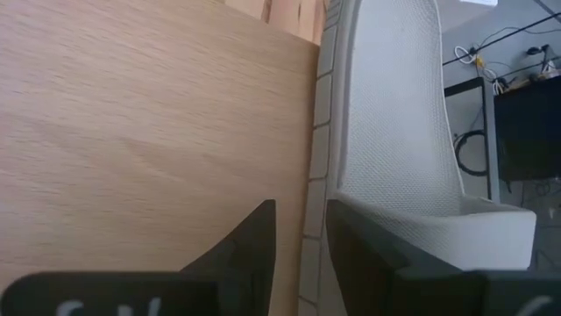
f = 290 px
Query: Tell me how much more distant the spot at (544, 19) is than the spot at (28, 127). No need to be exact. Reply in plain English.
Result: The gap is 2744 mm.
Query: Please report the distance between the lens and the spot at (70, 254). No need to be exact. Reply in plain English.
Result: 97 mm, roughly.
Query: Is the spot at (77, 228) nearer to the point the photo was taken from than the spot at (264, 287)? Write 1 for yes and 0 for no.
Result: 0
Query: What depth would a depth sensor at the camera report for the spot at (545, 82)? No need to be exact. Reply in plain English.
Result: About 1804 mm from the camera.
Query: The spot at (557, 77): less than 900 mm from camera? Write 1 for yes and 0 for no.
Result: 0
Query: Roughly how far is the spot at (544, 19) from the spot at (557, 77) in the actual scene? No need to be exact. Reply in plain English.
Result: It's about 1691 mm.
